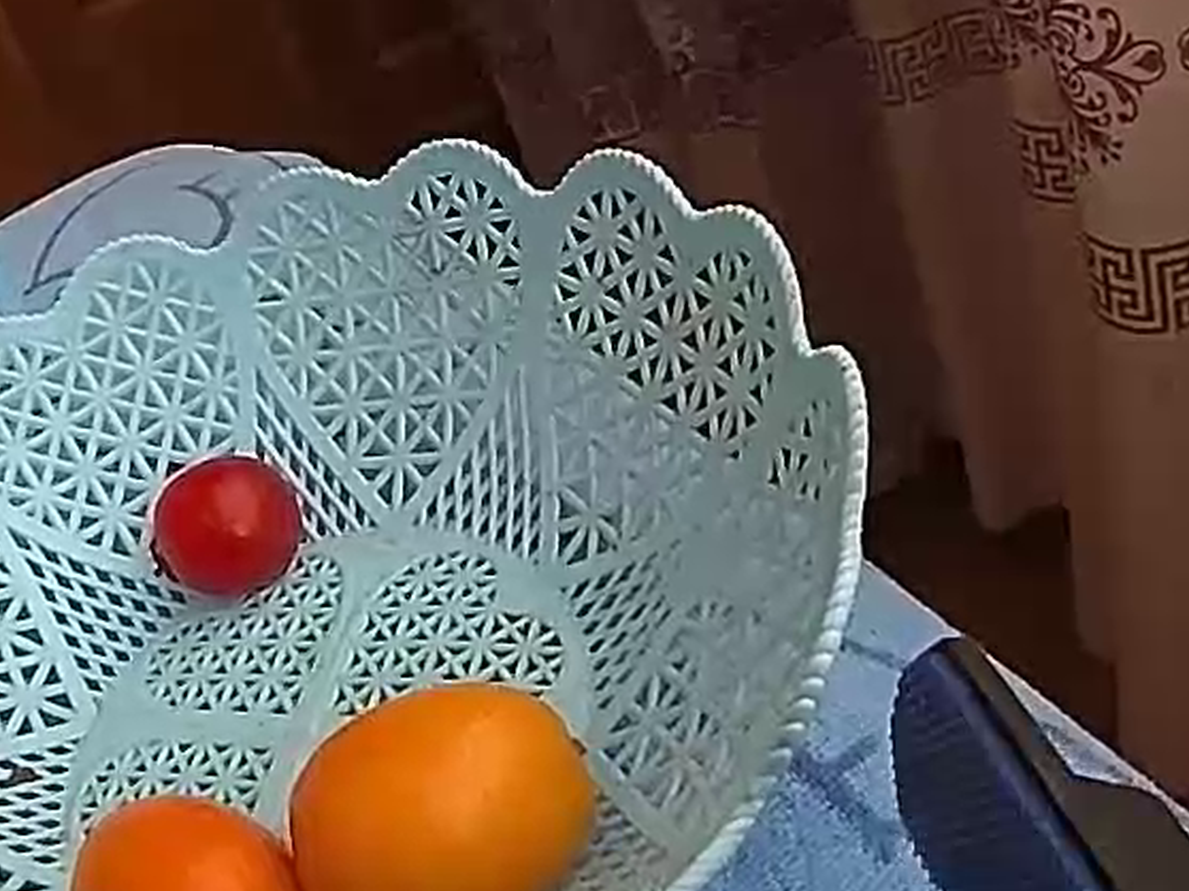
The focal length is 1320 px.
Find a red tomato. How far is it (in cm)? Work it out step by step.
Pixel: (222, 519)
Edges: (152, 526), (301, 526)
Size in the image = 301 - 152 = 149 px
Physical size ≈ 3.0 cm
Depth = focal length × physical size / size in the image = 1320 × 3.0 / 149 = 26.6 cm
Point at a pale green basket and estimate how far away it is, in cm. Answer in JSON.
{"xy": [565, 440], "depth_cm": 24.6}
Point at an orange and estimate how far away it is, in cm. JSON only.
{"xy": [446, 806], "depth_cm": 16.7}
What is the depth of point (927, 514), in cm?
104.2
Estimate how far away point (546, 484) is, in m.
0.25
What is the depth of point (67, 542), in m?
0.28
